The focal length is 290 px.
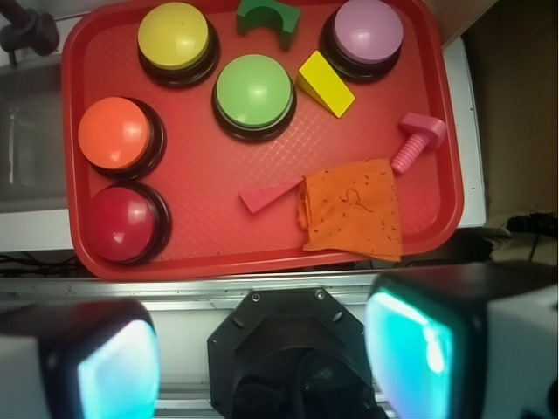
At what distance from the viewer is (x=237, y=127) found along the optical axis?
285 mm

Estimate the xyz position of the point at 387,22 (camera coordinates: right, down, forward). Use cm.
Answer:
(12.6, -19.8, 28.3)

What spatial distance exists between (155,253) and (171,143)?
11.7 centimetres

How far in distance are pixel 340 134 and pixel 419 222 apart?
13.0cm

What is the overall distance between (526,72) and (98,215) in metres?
0.451

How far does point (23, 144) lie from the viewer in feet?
0.996

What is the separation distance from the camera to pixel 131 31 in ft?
1.021

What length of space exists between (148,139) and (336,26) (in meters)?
0.222

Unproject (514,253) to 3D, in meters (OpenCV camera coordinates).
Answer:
(0.286, 0.046, 0.309)

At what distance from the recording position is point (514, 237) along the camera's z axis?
0.305 meters

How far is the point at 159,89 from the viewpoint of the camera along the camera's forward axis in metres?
0.309

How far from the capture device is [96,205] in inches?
10.70

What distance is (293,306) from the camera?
0.269 meters

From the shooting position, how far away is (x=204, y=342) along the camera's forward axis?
0.290m

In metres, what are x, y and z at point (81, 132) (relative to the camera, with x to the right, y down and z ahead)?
(-0.177, -0.079, 0.268)

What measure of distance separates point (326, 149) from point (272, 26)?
150mm

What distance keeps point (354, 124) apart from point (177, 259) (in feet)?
0.781

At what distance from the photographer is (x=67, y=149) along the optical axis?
28.8 centimetres
